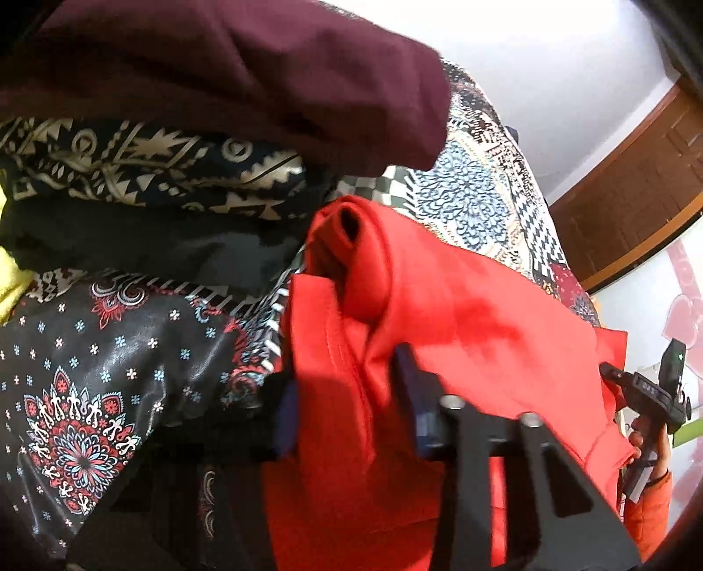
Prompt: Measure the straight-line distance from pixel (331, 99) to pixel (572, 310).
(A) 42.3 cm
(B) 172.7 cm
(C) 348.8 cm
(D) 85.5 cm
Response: (A)

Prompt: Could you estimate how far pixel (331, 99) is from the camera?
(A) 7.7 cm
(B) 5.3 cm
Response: (A)

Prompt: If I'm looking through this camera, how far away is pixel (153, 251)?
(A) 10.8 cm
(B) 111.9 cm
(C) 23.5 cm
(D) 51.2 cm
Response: (A)

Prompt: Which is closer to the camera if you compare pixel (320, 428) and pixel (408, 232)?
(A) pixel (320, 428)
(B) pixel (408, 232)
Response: (A)

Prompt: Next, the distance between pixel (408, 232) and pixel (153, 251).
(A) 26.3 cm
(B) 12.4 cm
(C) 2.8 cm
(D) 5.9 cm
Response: (B)

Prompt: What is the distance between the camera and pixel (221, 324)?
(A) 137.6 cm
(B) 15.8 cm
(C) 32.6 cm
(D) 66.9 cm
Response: (B)

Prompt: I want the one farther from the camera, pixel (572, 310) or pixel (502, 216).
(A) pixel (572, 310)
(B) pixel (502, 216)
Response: (A)

